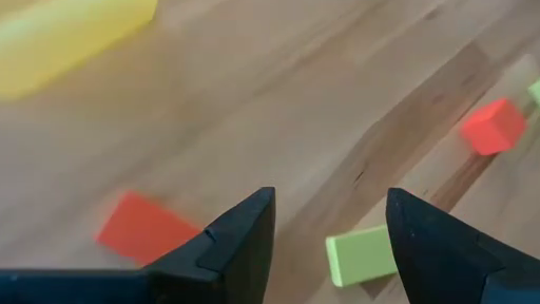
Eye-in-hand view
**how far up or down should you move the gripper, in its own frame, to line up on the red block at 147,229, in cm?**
The TCP, moving up or down in the gripper frame to center on the red block at 147,229, needs to go 4.6 cm down.

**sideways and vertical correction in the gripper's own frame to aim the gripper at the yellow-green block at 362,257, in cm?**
Move 2.5 cm to the right and 8.2 cm down.

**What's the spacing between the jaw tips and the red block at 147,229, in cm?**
Roughly 11.8 cm.

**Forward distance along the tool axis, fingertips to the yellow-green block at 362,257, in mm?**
80 mm or so.

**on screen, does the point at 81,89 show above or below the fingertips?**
In the picture, the point at 81,89 is above the fingertips.

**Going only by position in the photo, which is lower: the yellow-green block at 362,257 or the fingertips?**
The yellow-green block at 362,257 is lower in the photo.

